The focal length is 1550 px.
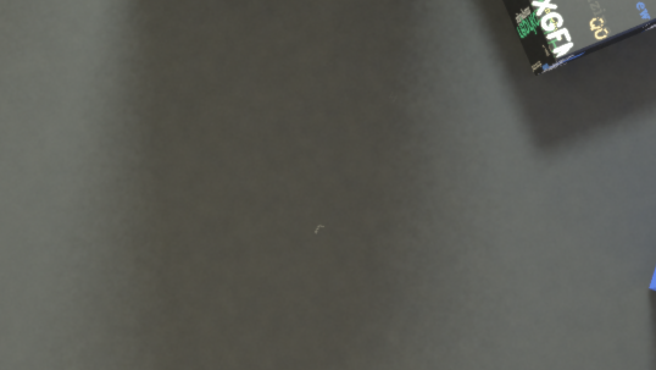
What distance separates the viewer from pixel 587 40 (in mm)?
479

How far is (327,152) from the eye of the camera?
496mm

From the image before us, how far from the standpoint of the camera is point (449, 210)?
0.50m

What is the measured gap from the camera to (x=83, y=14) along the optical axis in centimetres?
49.1

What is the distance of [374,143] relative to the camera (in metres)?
0.50

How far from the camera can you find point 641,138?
0.51 m
